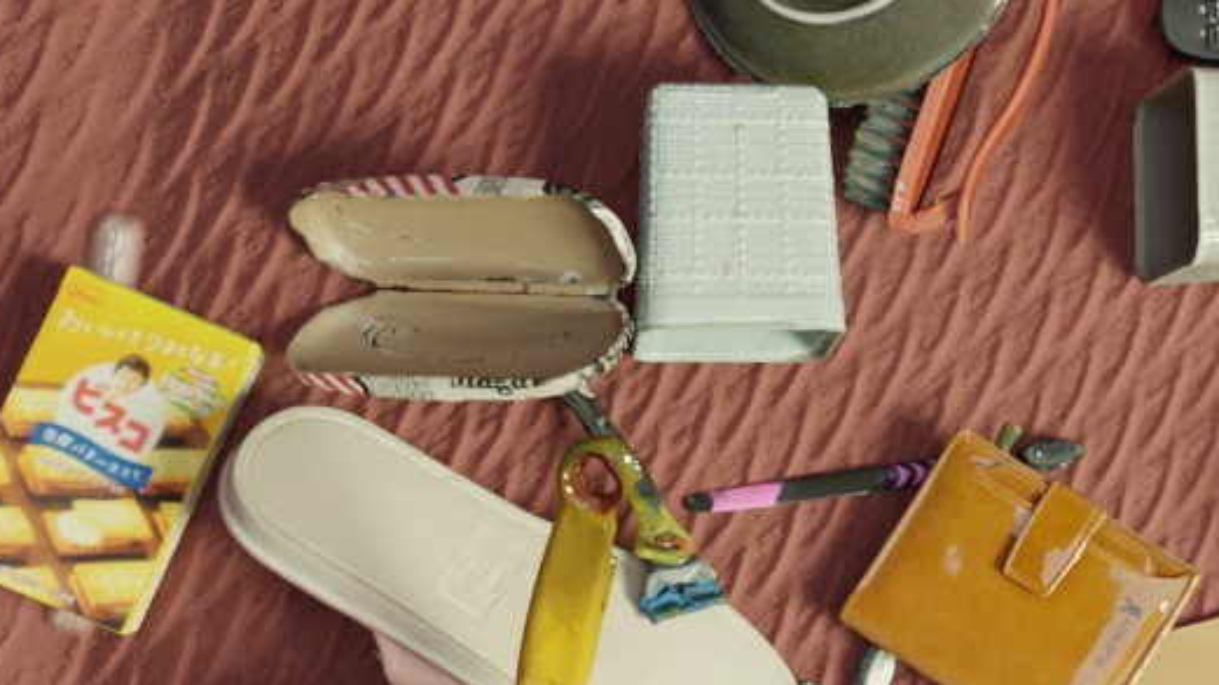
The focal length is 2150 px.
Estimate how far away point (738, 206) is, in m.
0.91
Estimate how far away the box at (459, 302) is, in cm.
91.4
